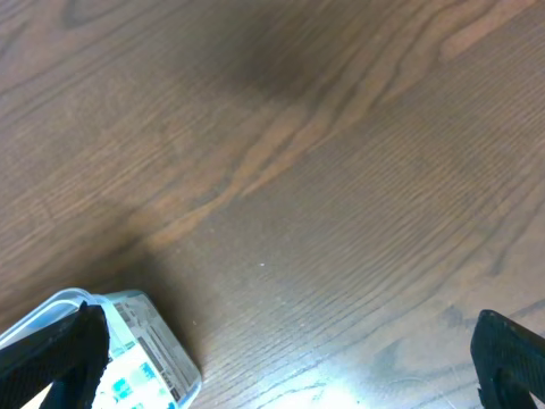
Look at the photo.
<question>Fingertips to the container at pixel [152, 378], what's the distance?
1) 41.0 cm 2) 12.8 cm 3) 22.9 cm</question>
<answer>3) 22.9 cm</answer>
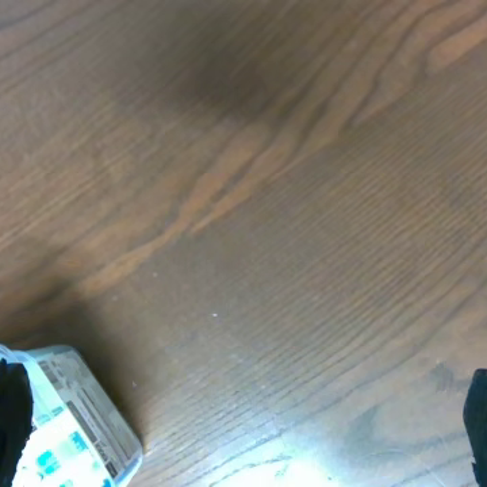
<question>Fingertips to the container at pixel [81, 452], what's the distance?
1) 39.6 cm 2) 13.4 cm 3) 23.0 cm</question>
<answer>3) 23.0 cm</answer>
